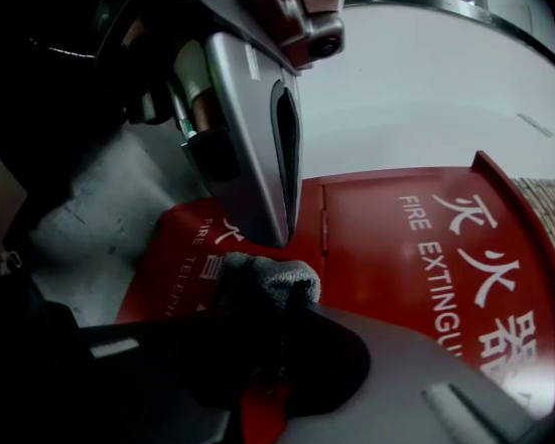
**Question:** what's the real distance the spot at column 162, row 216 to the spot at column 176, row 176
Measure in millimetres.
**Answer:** Roughly 119 millimetres.

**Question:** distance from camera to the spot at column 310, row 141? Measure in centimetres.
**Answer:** Roughly 35.8 centimetres.

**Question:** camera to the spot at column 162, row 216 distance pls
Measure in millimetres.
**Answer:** Roughly 299 millimetres.

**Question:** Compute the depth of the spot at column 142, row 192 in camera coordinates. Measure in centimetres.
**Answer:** Roughly 26.6 centimetres.

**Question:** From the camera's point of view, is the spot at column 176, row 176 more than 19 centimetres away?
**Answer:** Yes.

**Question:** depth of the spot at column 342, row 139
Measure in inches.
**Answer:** Roughly 13.2 inches.

